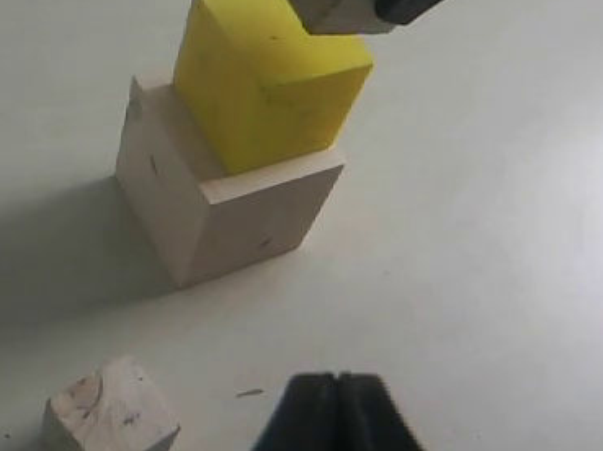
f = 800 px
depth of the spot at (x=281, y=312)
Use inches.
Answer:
Maybe 16.8in.
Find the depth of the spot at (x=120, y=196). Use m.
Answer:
0.440m or so.
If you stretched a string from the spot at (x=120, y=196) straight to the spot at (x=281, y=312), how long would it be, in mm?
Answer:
That's roughly 108mm.
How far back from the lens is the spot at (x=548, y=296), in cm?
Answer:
It's 49.0cm away.
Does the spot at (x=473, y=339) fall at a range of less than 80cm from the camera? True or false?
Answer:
true
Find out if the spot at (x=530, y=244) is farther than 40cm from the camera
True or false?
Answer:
true
